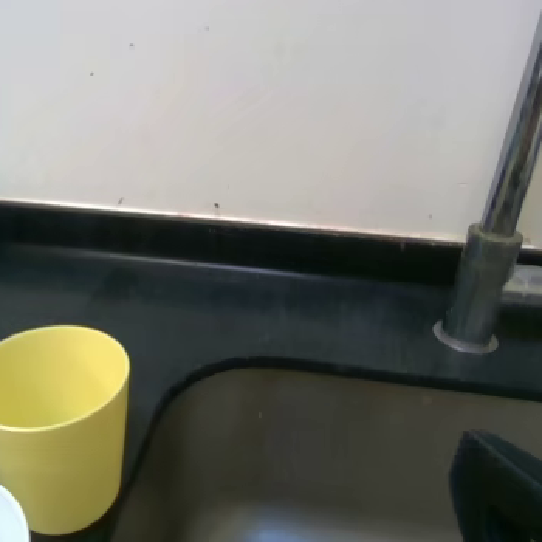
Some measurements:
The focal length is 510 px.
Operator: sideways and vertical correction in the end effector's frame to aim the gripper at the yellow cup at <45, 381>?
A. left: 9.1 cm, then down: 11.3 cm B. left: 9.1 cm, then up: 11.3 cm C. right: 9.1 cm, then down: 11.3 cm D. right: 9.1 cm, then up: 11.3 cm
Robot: A
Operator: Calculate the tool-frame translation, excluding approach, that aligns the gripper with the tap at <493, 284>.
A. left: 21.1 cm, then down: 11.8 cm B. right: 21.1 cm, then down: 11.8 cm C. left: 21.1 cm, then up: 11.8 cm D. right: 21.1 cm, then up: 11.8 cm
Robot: B
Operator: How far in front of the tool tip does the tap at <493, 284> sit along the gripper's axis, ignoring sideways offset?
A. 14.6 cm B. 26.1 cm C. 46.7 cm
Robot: B
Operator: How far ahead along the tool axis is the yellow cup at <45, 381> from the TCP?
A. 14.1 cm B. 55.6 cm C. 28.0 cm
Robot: A
